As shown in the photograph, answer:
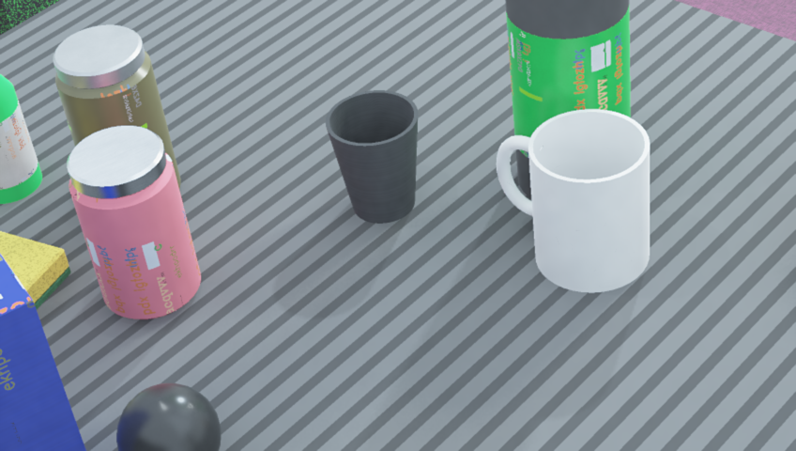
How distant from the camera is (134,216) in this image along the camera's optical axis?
1.048 metres

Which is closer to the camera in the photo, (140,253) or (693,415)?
(693,415)

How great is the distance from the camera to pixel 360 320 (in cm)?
109.1

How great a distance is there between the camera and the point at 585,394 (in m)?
1.013

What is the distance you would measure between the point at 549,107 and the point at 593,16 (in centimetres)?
8.2

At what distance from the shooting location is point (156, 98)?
3.820ft

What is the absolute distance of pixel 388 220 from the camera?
1169 mm

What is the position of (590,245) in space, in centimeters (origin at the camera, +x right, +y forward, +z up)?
(13.4, 105.9, -1.4)

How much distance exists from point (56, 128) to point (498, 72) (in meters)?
0.384

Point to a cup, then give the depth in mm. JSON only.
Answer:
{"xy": [379, 163], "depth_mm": 1124}

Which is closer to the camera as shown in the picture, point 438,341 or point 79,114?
point 438,341

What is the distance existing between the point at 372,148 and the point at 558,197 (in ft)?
0.496

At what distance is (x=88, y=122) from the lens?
44.97 inches

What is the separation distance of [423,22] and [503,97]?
0.471 feet

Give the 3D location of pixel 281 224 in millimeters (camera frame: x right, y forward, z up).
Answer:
(-91, 1184, 1)

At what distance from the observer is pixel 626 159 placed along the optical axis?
3.591 feet

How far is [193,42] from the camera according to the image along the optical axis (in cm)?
139.7

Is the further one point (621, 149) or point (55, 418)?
point (621, 149)
